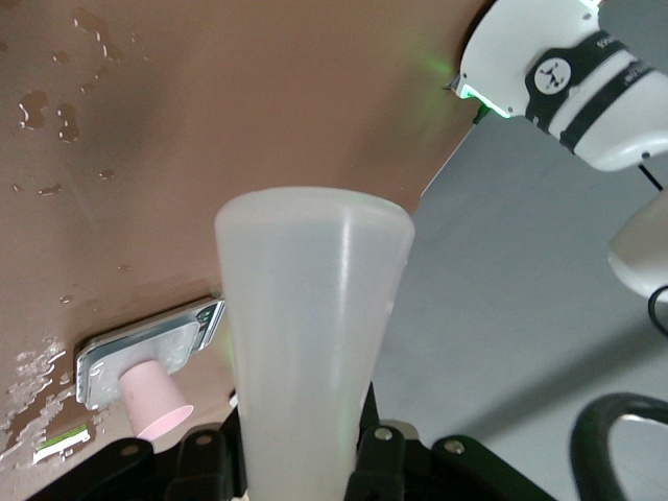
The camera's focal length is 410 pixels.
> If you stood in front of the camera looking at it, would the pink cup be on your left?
no
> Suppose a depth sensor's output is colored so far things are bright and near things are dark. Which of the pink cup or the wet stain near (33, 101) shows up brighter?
the pink cup
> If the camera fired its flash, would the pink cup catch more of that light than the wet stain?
no
